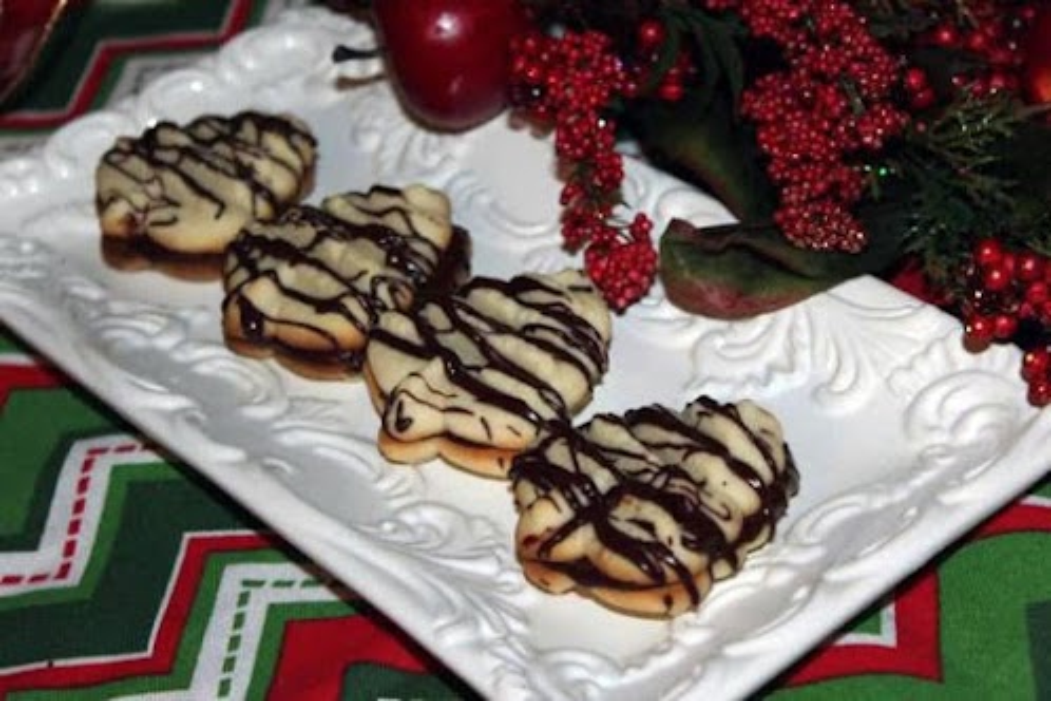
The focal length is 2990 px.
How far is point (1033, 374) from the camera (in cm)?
61.7
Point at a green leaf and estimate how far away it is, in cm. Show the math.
Position in the image: (765, 264)
Endpoints: (661, 277), (900, 248)
Apparent size = sqrt((900 - 661)^2 + (277 - 248)^2) = 241 px
True size: about 5.2 cm
Distance from the camera = focal length * true size / apparent size = 2990 * 5.2 / 241 = 64.5 cm
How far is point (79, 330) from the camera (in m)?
0.67
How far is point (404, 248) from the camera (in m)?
0.68
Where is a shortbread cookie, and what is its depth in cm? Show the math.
Position in the image: (651, 503)
Endpoints: (516, 543), (792, 463)
Apparent size = sqrt((792 - 516)^2 + (543 - 463)^2) = 287 px
True size: about 5.8 cm
Distance from the camera = focal length * true size / apparent size = 2990 * 5.8 / 287 = 60.4 cm
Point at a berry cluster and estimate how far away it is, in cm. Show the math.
Position in the image: (587, 153)
Endpoints: (553, 36), (629, 305)
Apparent size = sqrt((629 - 553)^2 + (305 - 36)^2) = 280 px
True size: about 6.1 cm
Distance from the camera = focal length * true size / apparent size = 2990 * 6.1 / 280 = 65.1 cm
